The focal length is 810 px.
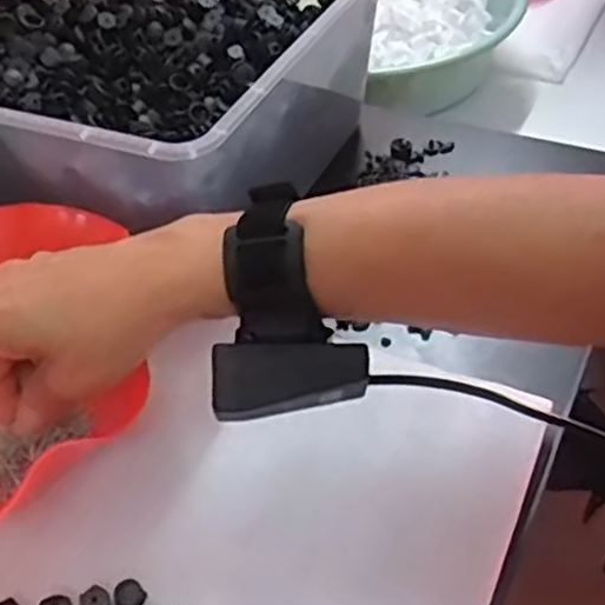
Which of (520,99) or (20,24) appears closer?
(20,24)

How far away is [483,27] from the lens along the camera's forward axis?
0.869 metres

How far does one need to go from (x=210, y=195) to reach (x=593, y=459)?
2.288 feet

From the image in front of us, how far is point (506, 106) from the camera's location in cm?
85.7

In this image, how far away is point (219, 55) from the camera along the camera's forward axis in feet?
1.940

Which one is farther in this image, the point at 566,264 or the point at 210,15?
the point at 210,15

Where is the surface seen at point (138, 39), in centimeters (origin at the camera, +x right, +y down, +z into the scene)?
(-12.2, -19.8, 59.6)

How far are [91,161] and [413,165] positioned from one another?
26.9cm

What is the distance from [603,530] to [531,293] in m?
0.873

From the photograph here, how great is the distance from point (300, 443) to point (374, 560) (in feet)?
0.233

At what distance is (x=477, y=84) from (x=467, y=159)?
0.870 ft

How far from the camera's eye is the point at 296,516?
404 millimetres

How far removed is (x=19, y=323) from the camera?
1.215 ft

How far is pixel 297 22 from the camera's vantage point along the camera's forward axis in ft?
1.965

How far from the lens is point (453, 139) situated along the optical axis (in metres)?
0.643

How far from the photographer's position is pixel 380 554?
0.387 meters

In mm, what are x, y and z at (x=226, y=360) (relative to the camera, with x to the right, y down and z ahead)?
(-33, 25, 360)

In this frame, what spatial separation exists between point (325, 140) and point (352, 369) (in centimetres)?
27.1

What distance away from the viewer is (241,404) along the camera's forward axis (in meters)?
0.360

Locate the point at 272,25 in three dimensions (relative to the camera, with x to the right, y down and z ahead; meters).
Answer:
(-0.022, -0.208, 0.593)

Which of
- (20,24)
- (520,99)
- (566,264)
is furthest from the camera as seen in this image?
(520,99)

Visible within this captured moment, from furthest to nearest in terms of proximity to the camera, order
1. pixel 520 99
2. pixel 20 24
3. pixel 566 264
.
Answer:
pixel 520 99
pixel 20 24
pixel 566 264
